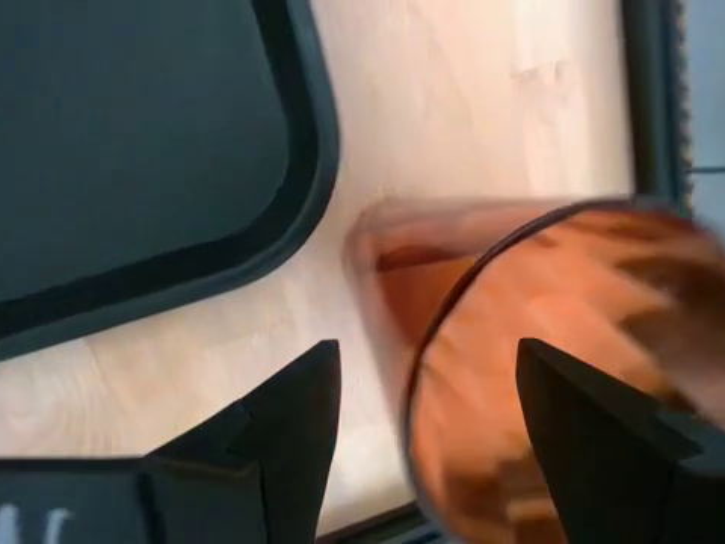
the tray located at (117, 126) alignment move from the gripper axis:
4.8 in left, then 1.7 in up
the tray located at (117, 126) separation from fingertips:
6.8 in
